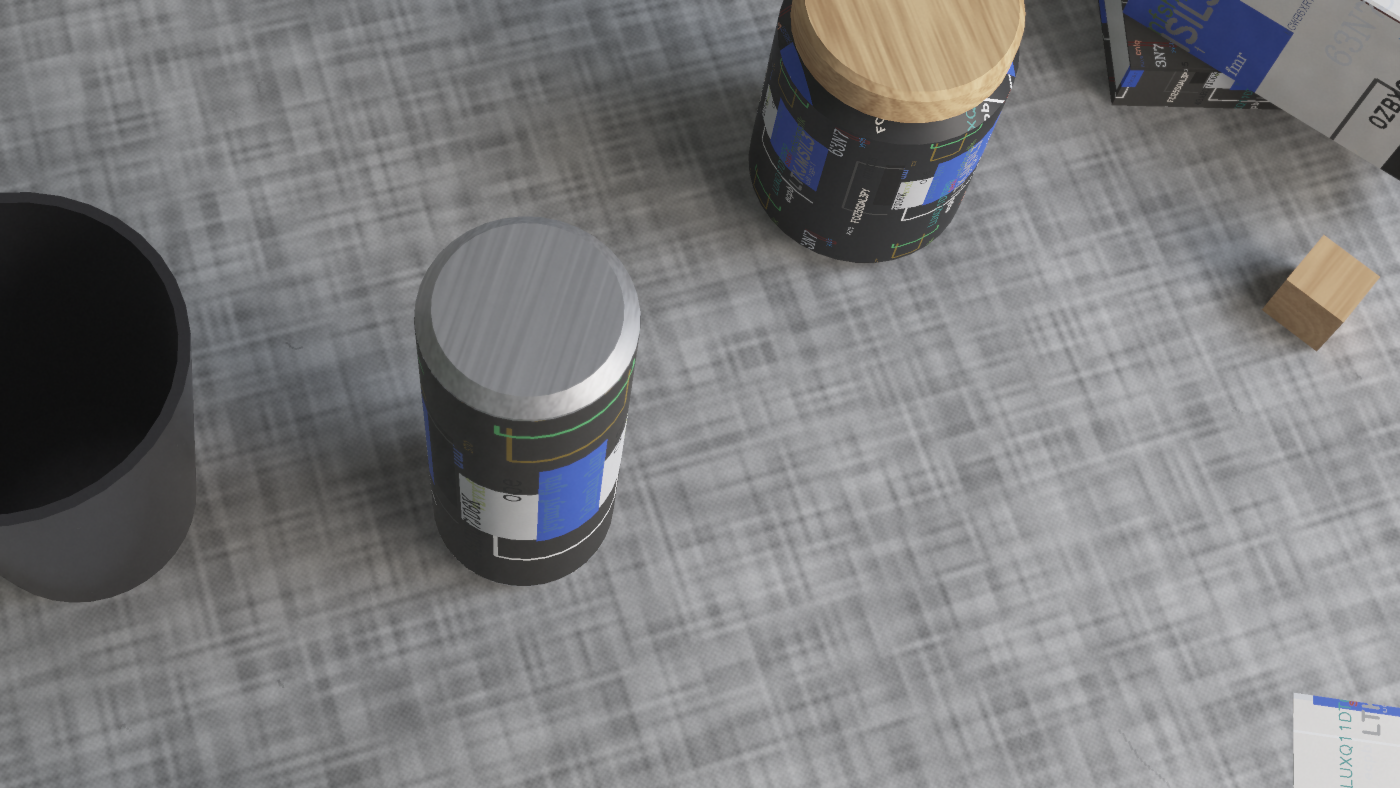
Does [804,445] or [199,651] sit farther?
[804,445]

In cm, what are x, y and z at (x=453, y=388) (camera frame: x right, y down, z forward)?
(-5.7, -0.1, 44.2)

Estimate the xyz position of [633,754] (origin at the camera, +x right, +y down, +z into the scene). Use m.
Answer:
(-0.019, 0.102, 0.545)

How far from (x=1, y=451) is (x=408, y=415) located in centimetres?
11.7

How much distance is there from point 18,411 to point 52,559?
8.2 centimetres

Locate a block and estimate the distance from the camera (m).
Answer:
[1321,293], 0.600 m

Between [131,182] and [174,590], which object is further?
[131,182]

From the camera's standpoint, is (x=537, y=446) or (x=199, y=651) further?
(x=199, y=651)

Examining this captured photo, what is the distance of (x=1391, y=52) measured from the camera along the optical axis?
577 mm

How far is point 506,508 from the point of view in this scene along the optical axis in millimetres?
497

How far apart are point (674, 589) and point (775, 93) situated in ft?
0.487

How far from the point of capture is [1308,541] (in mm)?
590

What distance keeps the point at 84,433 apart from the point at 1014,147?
0.308 metres

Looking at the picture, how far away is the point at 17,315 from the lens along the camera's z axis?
1.714 feet

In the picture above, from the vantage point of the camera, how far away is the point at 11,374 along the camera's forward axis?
1.776ft

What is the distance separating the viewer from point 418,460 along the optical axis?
0.574m

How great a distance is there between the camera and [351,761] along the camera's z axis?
53.6cm

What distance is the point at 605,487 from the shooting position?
20.26 inches
